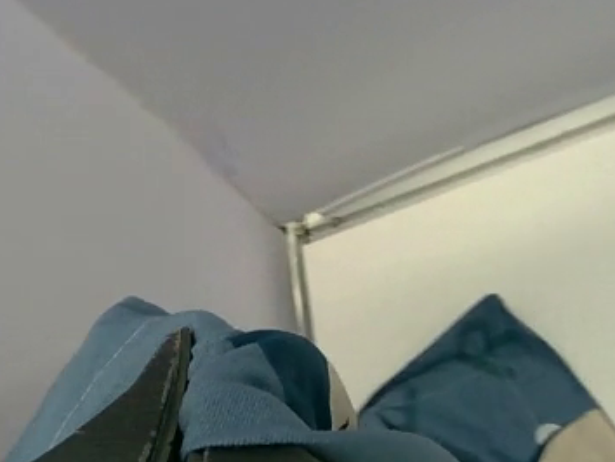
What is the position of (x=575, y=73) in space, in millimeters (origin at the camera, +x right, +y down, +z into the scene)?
(236, -138, 639)

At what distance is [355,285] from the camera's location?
700 mm

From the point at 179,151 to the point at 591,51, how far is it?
36.9 cm

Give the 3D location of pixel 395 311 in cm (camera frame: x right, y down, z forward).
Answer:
(8.4, 7.9, 66.7)

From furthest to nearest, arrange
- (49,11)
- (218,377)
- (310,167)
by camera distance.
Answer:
(310,167) > (49,11) > (218,377)

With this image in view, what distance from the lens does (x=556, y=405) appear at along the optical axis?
21.70 inches

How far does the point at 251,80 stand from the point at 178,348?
486mm

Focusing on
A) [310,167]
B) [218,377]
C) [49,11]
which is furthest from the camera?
[310,167]

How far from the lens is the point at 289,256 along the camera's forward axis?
765 millimetres

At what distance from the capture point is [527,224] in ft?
2.121

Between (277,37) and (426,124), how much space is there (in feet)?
0.614

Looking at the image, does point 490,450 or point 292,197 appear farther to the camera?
point 292,197

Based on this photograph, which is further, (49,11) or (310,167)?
(310,167)

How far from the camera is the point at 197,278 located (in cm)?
59.2

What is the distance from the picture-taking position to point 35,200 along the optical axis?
43.6cm

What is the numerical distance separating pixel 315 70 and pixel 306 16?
5.9 cm

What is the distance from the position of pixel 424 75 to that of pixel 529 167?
14.3 cm

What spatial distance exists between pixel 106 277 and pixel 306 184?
299 mm

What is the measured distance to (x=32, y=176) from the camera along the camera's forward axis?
1.444 ft

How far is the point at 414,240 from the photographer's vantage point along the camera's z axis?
2.276 ft

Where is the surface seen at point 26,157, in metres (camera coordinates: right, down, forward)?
(-0.188, -0.050, 0.442)

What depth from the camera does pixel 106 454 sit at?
0.255ft
